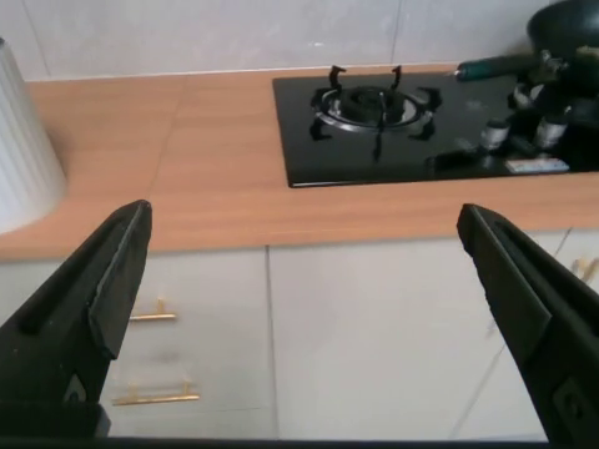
Pixel 394,23 lies at roughly 0.86 metres from the camera.
The hob at 442,117 lies at roughly 0.68 metres from the camera.
Pixel 574,26 lies at roughly 0.77 metres from the camera.
Pixel 195,146 lies at roughly 0.62 metres from the camera.
Pixel 137,186 lies at roughly 0.54 metres from the camera.
